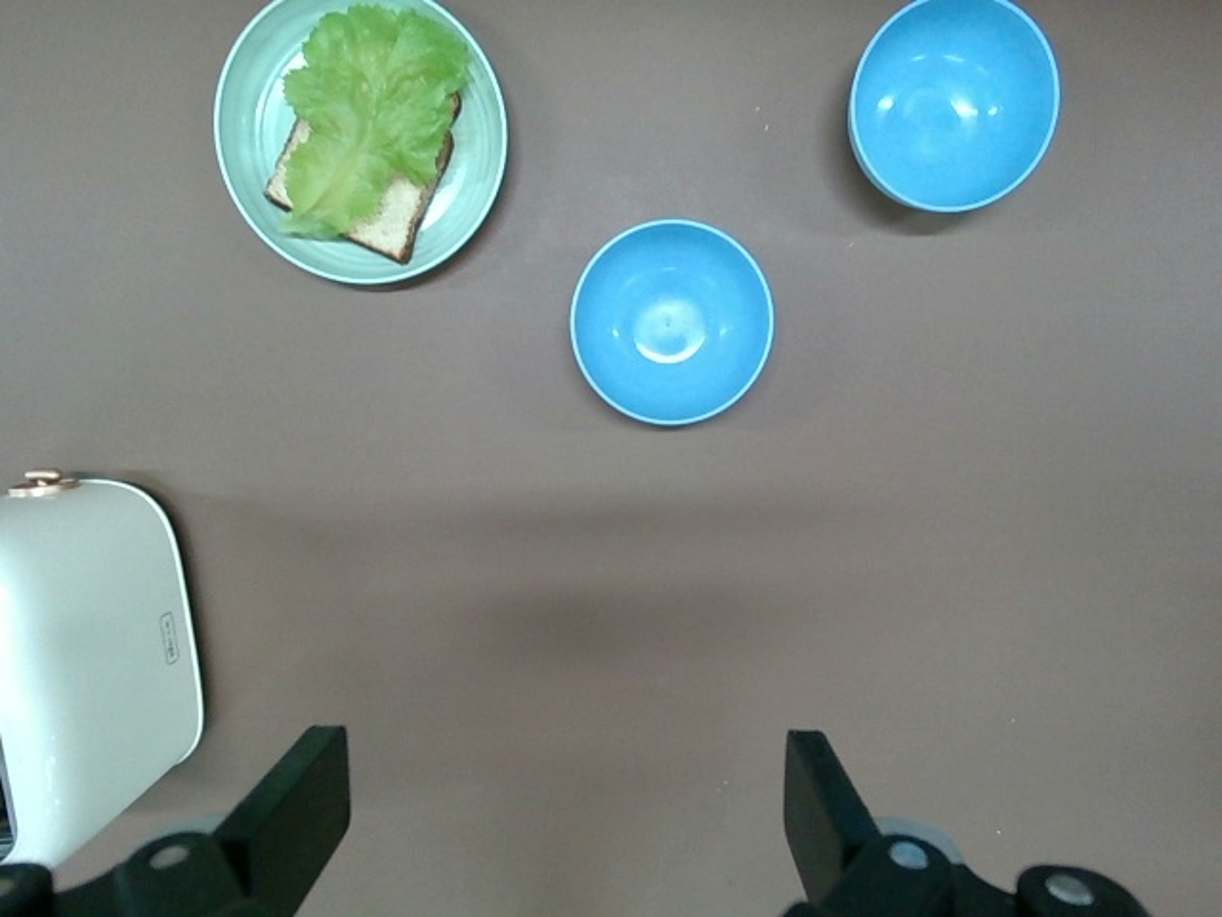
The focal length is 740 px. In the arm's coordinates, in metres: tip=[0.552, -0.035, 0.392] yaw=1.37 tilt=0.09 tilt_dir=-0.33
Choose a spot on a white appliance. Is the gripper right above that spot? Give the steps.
White appliance: at (100, 663)
Spot straight below the gripper: (609, 455)
Error right in the image ≈ -0.320 m
Error up in the image ≈ -0.109 m
Image right, in the arm's axes = (cos(yaw), sin(yaw)) = (cos(1.37), sin(1.37)) = (0.199, 0.980)
Image up, in the arm's axes = (-sin(yaw), cos(yaw)) = (-0.980, 0.199)
Move = error right × image right + error up × image up = -0.320 × (0.199, 0.980) + (-0.109) × (-0.980, 0.199) = (0.043, -0.335) m
Goal = tip + move = (0.552, -0.035) + (0.043, -0.335) = (0.595, -0.370) m
Distance to move = √(0.043² + (-0.335)²) = 0.338 m
Lined up (within 0.02 m)? 0.338 ≥ 0.02, so no
